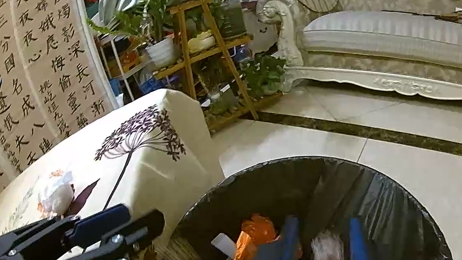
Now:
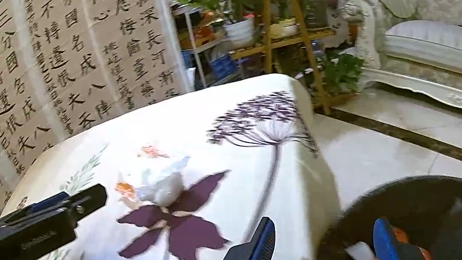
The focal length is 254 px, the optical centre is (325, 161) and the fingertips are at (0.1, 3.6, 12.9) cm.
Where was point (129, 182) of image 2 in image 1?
[41, 200]
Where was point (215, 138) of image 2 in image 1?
[99, 155]
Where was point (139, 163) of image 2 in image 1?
[49, 184]
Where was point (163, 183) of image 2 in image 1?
[55, 195]
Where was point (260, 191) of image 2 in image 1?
[110, 193]
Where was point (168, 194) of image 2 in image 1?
[59, 203]
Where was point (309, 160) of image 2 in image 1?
[159, 161]
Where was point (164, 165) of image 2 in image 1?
[55, 180]
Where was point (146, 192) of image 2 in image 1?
[48, 204]
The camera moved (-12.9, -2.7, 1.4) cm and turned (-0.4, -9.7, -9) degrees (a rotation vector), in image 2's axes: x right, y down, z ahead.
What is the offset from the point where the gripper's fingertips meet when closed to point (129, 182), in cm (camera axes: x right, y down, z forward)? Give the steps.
In image 1: (41, 200)
Lens distortion: too large to triangulate
Depth: about 20.6 cm
Right of the camera: about -20.5 cm
Down from the camera: about 2.2 cm
Offset = (right, down, depth) - fingertips = (-20.5, 2.2, 20.6) - (0.1, 3.6, 12.9) = (-20.6, -1.4, 7.7) cm
Between the fingers? no
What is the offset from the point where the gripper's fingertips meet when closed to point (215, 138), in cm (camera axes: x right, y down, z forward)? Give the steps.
In image 1: (99, 155)
Lens distortion: too large to triangulate
Depth: about 27.0 cm
Right of the camera: about -12.5 cm
Down from the camera: about -2.6 cm
Offset = (right, down, depth) - fingertips = (-12.5, -2.6, 27.0) - (0.1, 3.6, 12.9) = (-12.6, -6.2, 14.1) cm
Between the fingers? no
